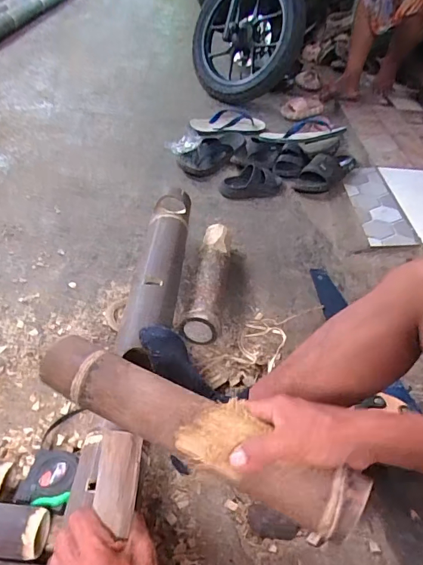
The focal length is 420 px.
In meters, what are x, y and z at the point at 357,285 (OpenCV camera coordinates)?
(0.338, 0.008, 0.973)

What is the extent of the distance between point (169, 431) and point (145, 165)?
96.3cm

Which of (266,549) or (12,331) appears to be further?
(12,331)

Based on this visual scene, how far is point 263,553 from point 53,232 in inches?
32.61

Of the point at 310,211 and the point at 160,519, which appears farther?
the point at 310,211

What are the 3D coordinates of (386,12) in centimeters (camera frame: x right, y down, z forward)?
(55.9, -86.4, 135.8)

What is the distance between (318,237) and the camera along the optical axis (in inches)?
42.69

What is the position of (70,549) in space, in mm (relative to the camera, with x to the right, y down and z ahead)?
(-133, 250, 390)

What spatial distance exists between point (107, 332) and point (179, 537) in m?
0.39

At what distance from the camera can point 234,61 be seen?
1.64 metres

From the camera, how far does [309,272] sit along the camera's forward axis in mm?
1010

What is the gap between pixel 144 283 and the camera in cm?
73.0

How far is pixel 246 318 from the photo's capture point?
2.820ft

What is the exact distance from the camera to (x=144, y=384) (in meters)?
0.43

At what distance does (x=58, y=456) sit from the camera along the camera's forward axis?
597 millimetres

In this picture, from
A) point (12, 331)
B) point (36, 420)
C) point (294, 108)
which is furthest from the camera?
point (294, 108)

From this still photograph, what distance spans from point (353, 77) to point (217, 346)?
4.529 ft

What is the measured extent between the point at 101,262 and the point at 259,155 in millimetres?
618

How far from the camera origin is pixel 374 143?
55.37 inches

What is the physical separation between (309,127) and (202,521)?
3.899 feet

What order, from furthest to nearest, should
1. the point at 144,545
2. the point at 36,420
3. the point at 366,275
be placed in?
the point at 366,275, the point at 36,420, the point at 144,545

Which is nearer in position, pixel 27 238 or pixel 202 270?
pixel 202 270

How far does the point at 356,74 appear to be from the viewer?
1.63 m
